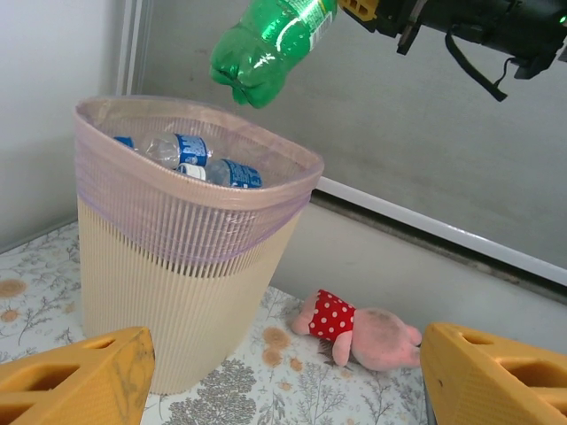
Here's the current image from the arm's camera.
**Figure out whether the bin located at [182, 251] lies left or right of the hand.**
Left

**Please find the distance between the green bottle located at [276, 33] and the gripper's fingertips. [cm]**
25.2cm

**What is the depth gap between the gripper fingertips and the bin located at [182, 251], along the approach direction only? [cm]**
20.6cm

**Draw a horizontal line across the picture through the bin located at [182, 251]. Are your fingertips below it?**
Yes

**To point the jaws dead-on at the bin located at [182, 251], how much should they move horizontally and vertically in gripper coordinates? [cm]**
9.5cm to the left; 10.0cm down

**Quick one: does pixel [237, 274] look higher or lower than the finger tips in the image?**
Higher

